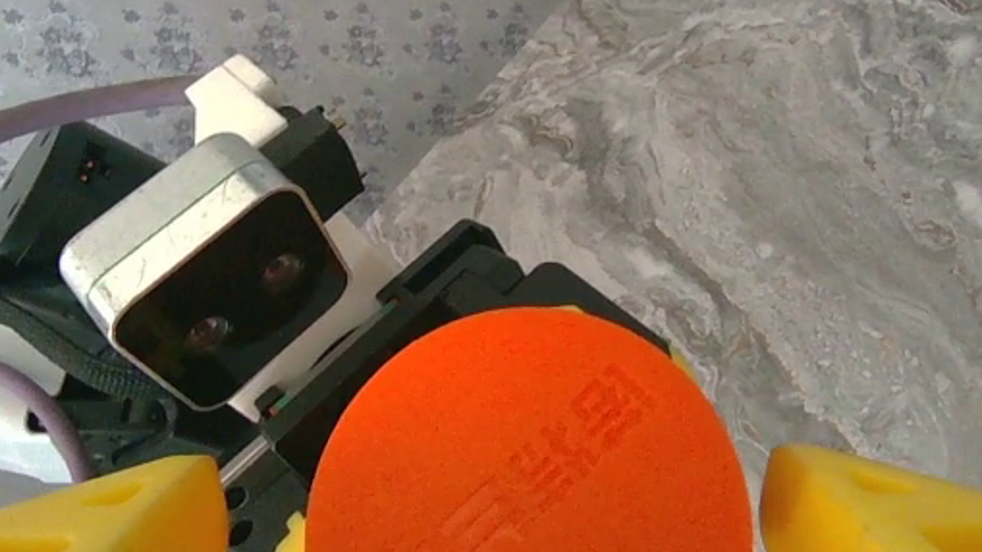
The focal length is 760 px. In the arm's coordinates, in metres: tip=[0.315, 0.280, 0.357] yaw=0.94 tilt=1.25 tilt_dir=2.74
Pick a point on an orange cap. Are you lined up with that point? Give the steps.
Orange cap: pixel (531, 498)
Spot straight below the gripper: (493, 486)
Offset right in the image ≈ 0.011 m
Offset up in the image ≈ -0.007 m
Image right, in the arm's axes = (cos(yaw), sin(yaw)) = (cos(0.94), sin(0.94)) = (0.590, 0.808)
Image up, in the arm's axes = (-sin(yaw), cos(yaw)) = (-0.808, 0.590)
Move = offset right * image right + offset up * image up = 0.011 * (0.590, 0.808) + (-0.007) * (-0.808, 0.590) = (0.012, 0.005) m
Target = tip + move = (0.315, 0.280) + (0.012, 0.005) = (0.327, 0.285) m
Distance to move = sqrt(0.012^2 + 0.005^2) = 0.013 m
Lined up (within 0.02 m)? 0.013 < 0.02, so yes
